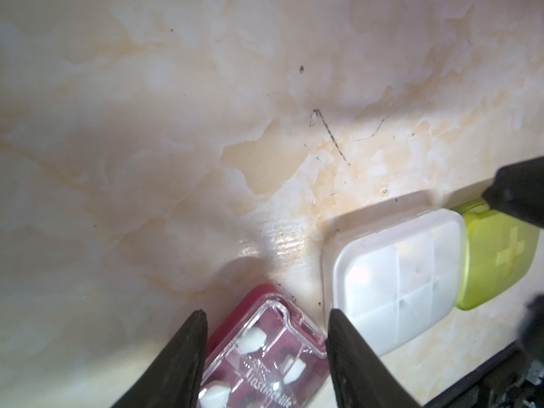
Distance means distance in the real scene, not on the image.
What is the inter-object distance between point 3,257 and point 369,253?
0.148 metres

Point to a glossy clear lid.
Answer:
[274,371]

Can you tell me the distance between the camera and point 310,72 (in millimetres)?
106

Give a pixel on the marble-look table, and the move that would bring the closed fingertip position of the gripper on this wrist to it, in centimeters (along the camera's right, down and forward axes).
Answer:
(112, 141), offset (-5.3, -6.9, -1.7)

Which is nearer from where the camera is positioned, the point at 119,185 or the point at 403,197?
the point at 119,185

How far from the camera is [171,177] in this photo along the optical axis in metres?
0.090

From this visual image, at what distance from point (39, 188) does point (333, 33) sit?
0.133 m

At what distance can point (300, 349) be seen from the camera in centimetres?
11.8

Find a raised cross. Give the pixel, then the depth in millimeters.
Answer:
[509,252], 175 millimeters

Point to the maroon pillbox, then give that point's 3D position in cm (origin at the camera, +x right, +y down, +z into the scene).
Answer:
[239, 310], at (-1.6, 4.7, 10.8)

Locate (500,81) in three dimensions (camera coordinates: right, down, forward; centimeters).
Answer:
(16.5, -8.3, 17.1)

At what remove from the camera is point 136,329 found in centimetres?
9.5

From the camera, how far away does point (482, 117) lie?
17.0 centimetres

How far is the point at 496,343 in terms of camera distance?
25.1cm

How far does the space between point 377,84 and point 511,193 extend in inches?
2.99

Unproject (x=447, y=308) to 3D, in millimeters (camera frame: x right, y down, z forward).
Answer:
(115, 64, 157)

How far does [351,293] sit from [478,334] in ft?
0.676

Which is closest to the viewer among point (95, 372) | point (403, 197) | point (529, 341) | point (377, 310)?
point (95, 372)

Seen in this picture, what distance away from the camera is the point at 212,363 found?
100mm

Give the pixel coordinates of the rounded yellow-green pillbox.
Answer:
(487,271)

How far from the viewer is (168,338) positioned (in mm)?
102

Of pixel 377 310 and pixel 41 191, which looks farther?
pixel 377 310
